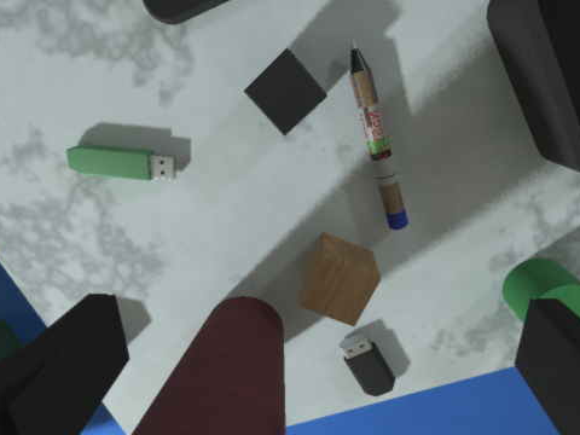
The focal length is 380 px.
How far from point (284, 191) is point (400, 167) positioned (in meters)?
0.063

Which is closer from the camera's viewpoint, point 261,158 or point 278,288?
point 261,158

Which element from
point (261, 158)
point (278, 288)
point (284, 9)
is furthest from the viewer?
point (278, 288)

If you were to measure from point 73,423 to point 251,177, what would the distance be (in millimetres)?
140

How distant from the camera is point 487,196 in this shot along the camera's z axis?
19.9 cm

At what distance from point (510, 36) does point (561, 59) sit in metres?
0.036

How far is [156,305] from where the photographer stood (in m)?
0.238

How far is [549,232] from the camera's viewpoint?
20.4 centimetres

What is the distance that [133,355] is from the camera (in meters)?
0.254

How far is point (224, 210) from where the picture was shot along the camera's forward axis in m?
0.213

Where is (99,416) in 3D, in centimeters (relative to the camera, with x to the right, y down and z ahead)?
(-63.3, 66.3, 130.9)

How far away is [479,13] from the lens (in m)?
0.169

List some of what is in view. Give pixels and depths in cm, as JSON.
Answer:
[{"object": "plug", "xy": [121, 162], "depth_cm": 19.8}, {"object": "pen", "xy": [377, 139], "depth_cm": 18.3}, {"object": "cube", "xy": [338, 279], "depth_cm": 18.8}, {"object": "cup", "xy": [226, 377], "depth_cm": 16.2}, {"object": "block", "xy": [285, 92], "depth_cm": 16.4}, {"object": "cylinder", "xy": [550, 284], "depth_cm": 18.7}]

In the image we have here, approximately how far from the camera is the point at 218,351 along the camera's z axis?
17.9cm

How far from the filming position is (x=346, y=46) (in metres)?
0.179

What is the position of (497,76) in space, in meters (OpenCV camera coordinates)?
(0.101, -0.069, 0.178)

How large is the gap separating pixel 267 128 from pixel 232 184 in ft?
0.118
